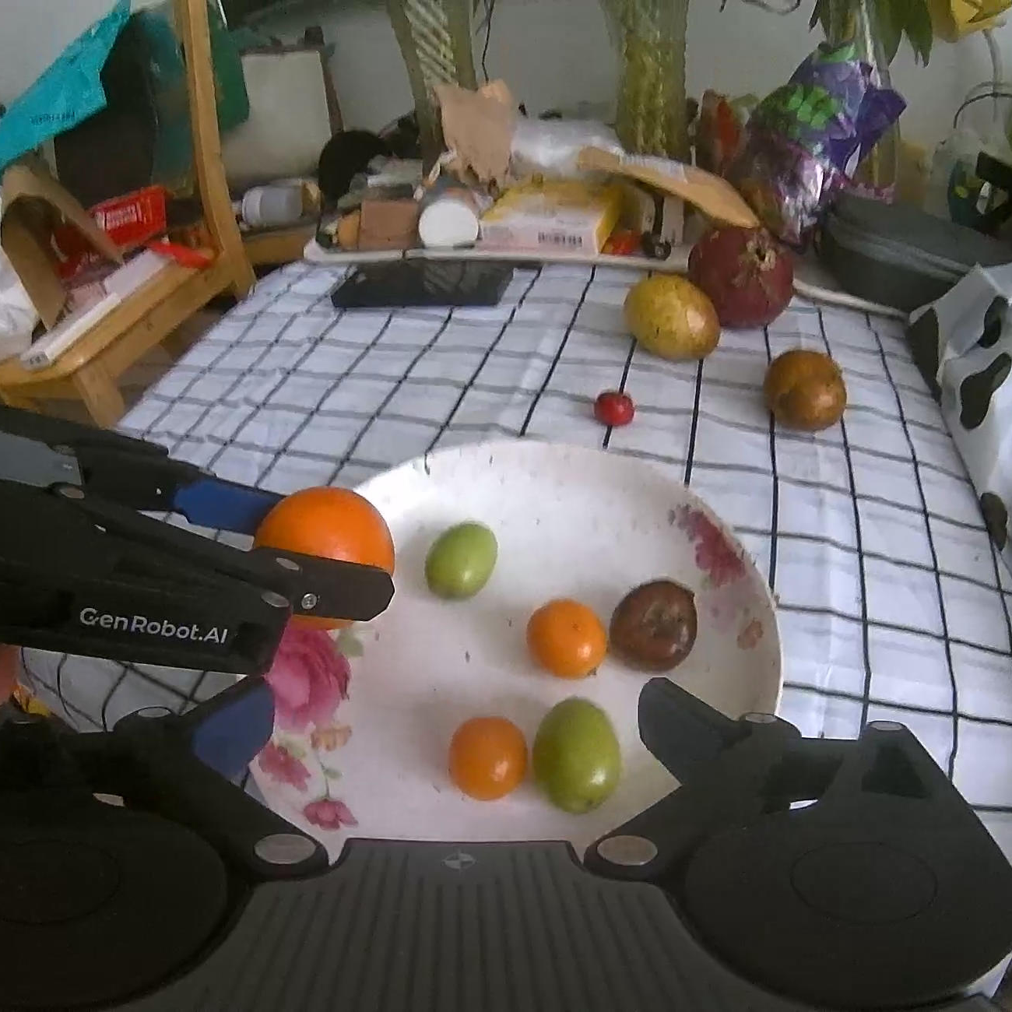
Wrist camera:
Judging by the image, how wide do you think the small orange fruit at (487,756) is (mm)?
26

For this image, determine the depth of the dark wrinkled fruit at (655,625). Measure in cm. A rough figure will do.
20

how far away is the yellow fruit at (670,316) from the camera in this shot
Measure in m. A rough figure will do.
0.31

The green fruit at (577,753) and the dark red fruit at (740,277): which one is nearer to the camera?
green fruit

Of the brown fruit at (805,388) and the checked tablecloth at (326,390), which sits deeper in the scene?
checked tablecloth

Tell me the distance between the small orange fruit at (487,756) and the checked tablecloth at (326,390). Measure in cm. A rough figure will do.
28

